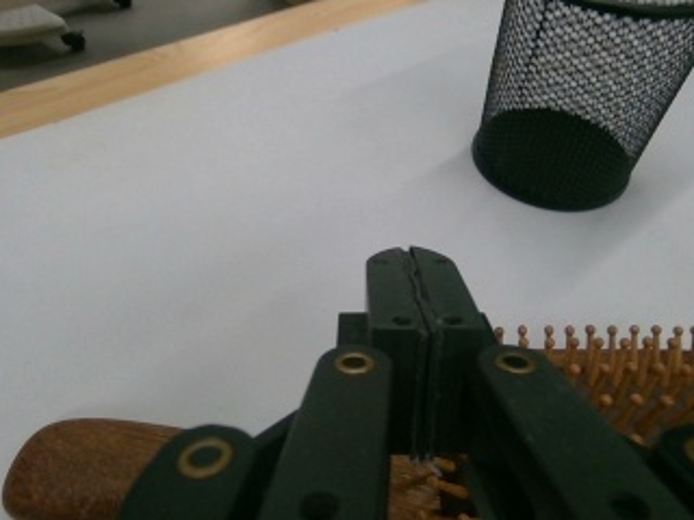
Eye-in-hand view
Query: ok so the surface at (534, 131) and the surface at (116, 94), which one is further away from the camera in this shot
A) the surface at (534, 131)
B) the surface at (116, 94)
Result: B)
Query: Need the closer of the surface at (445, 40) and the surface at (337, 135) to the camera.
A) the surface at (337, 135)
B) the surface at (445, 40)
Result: A)
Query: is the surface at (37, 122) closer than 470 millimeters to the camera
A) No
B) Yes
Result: B)
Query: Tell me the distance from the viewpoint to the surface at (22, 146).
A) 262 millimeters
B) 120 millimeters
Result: A)
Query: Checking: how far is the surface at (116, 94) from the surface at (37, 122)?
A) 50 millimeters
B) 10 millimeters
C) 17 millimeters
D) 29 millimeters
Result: A)
